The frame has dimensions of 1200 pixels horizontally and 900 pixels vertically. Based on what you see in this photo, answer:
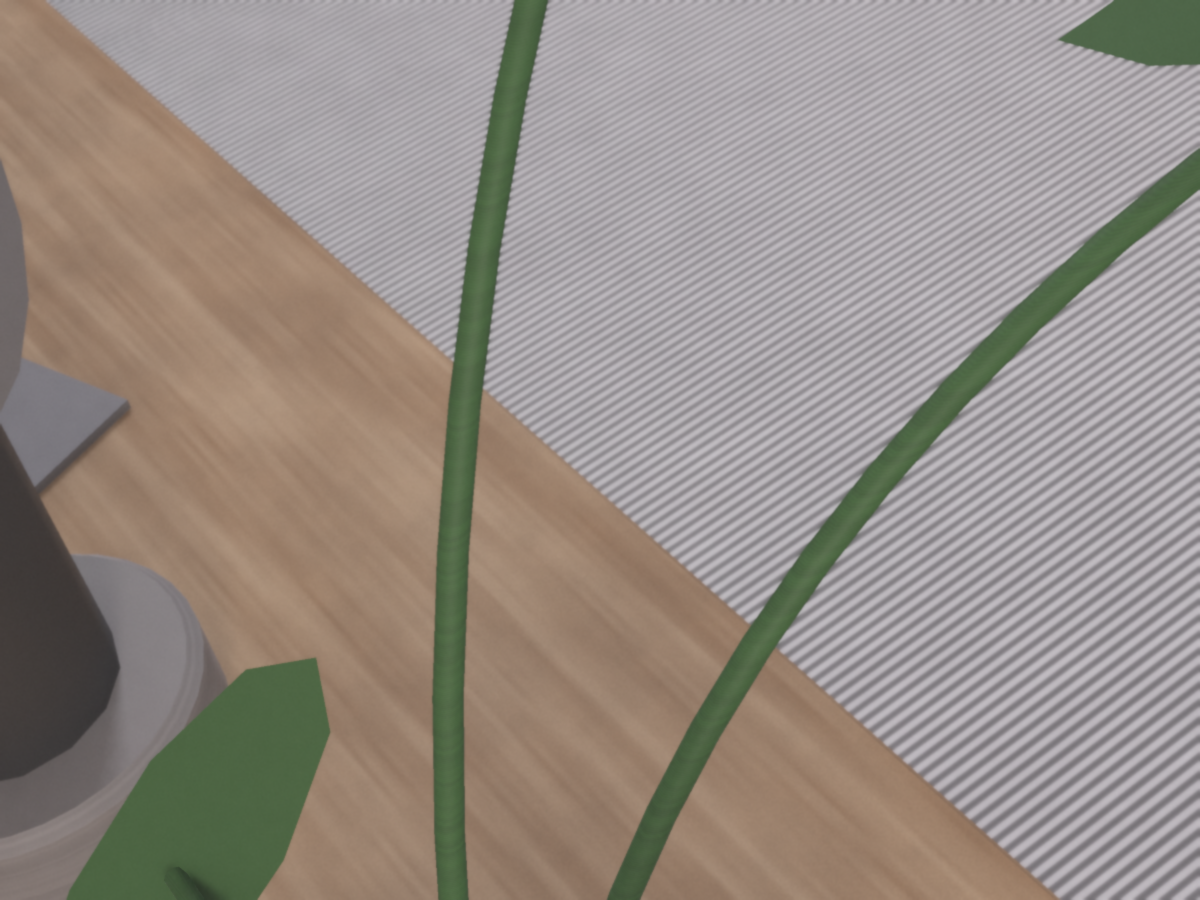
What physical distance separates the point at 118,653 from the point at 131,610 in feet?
0.055

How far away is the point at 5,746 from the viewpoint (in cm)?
59.5

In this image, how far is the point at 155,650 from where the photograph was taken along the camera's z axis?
24.76 inches

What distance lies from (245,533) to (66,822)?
14.3 cm

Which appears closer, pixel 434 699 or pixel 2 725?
pixel 434 699

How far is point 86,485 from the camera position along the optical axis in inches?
29.19

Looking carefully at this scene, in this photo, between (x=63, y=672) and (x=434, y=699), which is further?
(x=63, y=672)

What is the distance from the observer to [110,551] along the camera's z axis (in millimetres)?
715

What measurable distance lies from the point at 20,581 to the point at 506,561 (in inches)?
6.37

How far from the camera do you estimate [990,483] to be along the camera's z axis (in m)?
1.762

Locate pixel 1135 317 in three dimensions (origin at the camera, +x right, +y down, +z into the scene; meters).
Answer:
(0.465, -0.115, 1.869)

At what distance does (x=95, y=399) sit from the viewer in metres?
0.768

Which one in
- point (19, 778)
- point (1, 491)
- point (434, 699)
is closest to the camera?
point (434, 699)

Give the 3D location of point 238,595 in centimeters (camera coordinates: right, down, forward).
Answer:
(-11.6, 4.7, 68.9)

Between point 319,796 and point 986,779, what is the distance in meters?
1.009

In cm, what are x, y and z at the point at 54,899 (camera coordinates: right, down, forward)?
(-15.3, 12.6, 60.4)

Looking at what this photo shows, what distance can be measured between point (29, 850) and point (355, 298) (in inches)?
10.47

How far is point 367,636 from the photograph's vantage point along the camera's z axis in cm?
66.5

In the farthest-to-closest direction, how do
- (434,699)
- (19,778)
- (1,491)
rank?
1. (19,778)
2. (1,491)
3. (434,699)

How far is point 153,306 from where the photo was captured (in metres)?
0.807

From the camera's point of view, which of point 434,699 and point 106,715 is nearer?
point 434,699

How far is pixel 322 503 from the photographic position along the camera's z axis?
712 millimetres

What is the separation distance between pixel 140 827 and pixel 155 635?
0.876 feet
